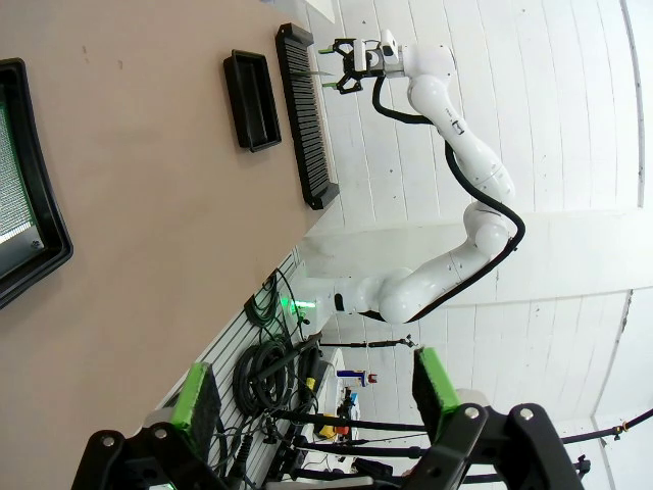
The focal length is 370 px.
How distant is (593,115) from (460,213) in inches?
40.33

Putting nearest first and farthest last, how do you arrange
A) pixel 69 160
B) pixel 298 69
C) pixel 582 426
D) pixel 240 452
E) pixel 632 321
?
pixel 69 160 < pixel 240 452 < pixel 298 69 < pixel 632 321 < pixel 582 426

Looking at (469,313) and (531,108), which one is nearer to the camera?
(531,108)

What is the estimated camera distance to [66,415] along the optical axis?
10.65 inches

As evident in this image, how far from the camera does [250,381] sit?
838 mm

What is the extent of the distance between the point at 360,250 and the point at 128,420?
192.6 cm

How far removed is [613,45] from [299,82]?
1994 millimetres

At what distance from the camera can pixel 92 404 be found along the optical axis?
305mm

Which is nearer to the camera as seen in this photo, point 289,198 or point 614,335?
point 289,198

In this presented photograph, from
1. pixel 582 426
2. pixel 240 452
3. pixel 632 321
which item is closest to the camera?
pixel 240 452

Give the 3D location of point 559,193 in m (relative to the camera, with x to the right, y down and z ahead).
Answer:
(1.342, -0.324, 1.801)

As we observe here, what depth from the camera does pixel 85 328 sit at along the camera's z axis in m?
0.314

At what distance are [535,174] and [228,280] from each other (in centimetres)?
188.1

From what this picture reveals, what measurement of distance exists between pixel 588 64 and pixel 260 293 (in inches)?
83.32

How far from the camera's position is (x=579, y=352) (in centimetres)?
208.7

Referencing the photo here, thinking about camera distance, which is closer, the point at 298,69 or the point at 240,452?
the point at 240,452

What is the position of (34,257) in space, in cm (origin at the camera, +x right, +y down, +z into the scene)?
(-25.9, 0.7, 25.6)

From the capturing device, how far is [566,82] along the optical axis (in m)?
1.605

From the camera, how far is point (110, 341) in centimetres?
34.5

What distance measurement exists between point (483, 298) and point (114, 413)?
2.168m

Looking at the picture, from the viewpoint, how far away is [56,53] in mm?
266

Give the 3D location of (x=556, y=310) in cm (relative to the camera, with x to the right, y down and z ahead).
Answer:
(149.5, 39.2, 203.9)

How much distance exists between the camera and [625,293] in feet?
6.068
